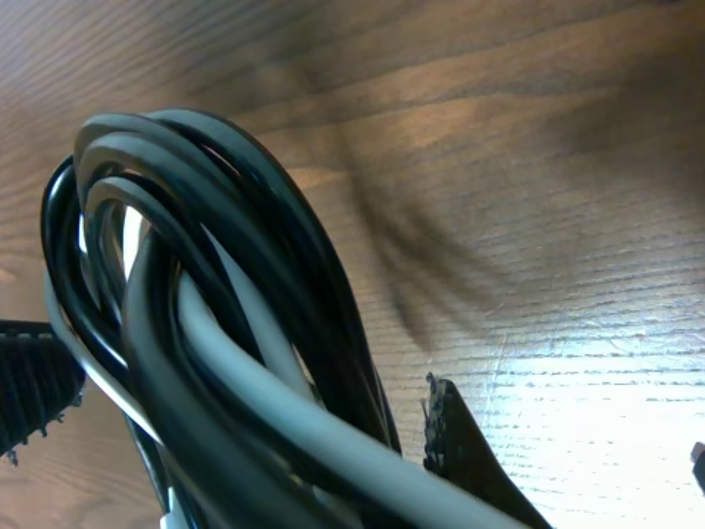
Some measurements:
pixel 557,440 depth estimate = 16.6 cm
pixel 560,426 depth from viewpoint = 16.5 cm
distance from camera to pixel 25,149 = 36.3 cm
